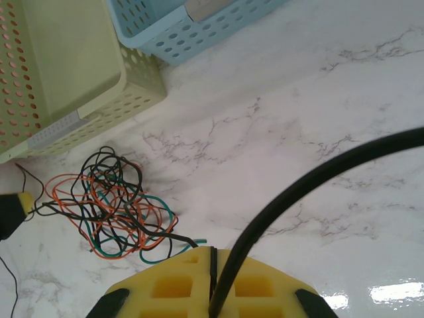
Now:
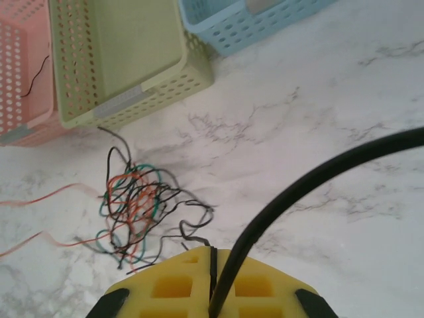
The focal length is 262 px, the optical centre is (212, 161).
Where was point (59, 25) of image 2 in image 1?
out of view
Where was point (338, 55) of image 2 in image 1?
[299, 61]
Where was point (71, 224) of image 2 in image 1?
[27, 260]
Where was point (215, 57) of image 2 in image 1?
[165, 67]
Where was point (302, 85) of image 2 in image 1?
[263, 95]
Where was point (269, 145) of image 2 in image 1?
[233, 164]
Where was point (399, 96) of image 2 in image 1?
[367, 105]
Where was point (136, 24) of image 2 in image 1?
[74, 30]
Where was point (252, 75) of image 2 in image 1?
[208, 86]
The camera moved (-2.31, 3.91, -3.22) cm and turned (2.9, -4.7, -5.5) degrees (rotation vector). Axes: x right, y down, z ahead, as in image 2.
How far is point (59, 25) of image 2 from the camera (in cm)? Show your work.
In image 1: out of view, so can't triangulate
Estimated depth ~ 39.8 cm
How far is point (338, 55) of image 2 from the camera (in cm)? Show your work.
In image 1: (299, 61)
Lens distortion: small
Corrected for the turn = (299, 61) rotated by (-2.9, 4.7, 5.5) degrees = (331, 83)
Shift in y = 83 - 55 = 28 px
Pixels from centre = 83 - 161 = -78 px
Depth = (focal length * move down - pixels from centre * move ahead) / shift = (262 * 3.91 - (-78) * (-3.22)) / 28 = (1024.42 - 251.16) / 28 = 773.26 / 28 = 27.6 cm
